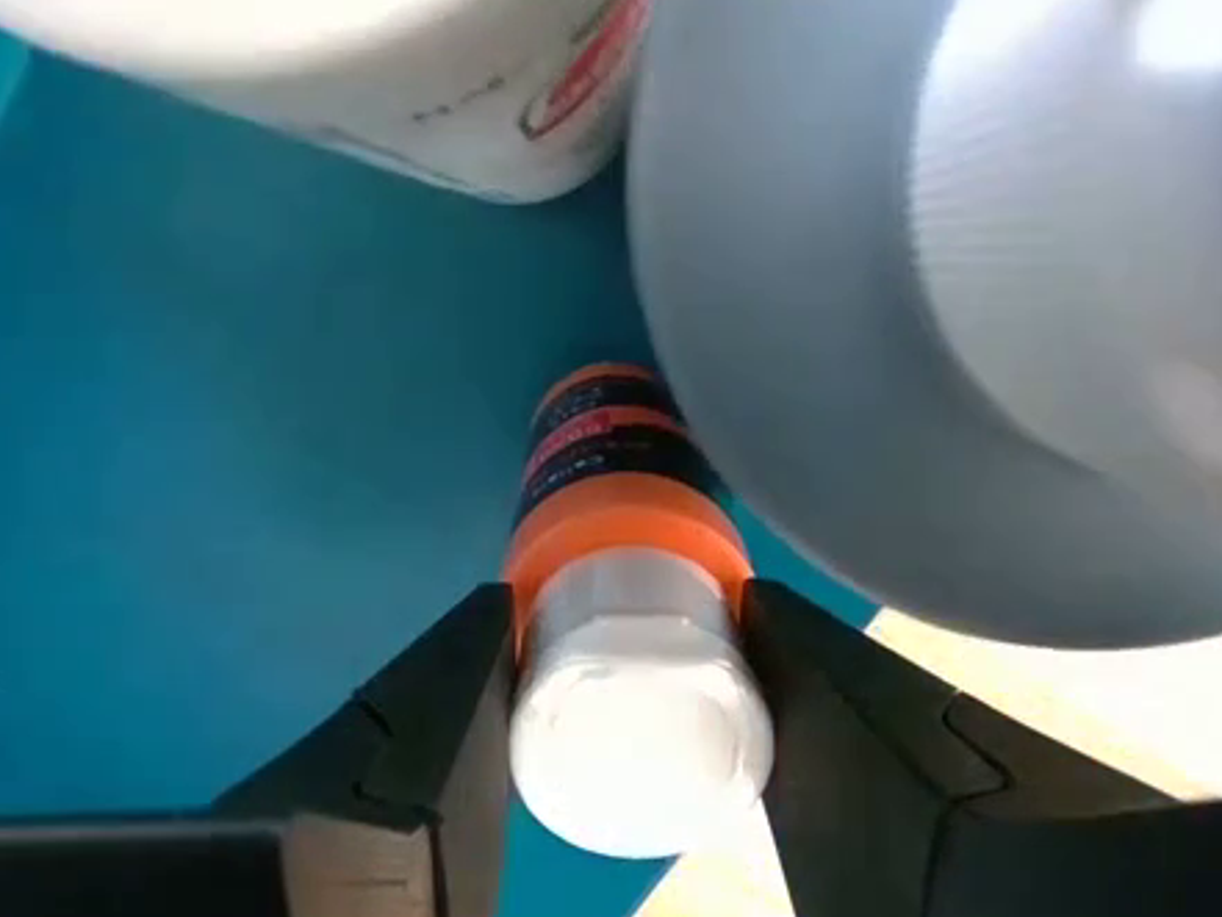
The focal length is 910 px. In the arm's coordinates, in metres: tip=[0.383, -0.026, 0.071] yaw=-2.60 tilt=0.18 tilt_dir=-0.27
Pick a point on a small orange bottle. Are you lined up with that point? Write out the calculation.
Small orange bottle: pixel (608, 497)
Going straight down, the gripper lands at: (649, 628)
Gap right in the picture ≈ -0.005 m
Gap up in the picture ≈ 0.015 m
Picture right, in the arm's axes = (cos(yaw), sin(yaw)) = (cos(-2.60), sin(-2.60)) = (-0.857, -0.516)
Picture up, in the arm's axes = (-sin(yaw), cos(yaw)) = (0.516, -0.857)
Move = gap right × picture right + gap up × picture up = -0.005 × (-0.857, -0.516) + 0.015 × (0.516, -0.857) = (0.012, -0.010) m
Target = tip + move = (0.383, -0.026) + (0.012, -0.010) = (0.395, -0.036) m
Length of the move = √(0.012² + (-0.010)²) = 0.016 m
Lined up (within 0.02 m)? 0.016 < 0.02, so yes
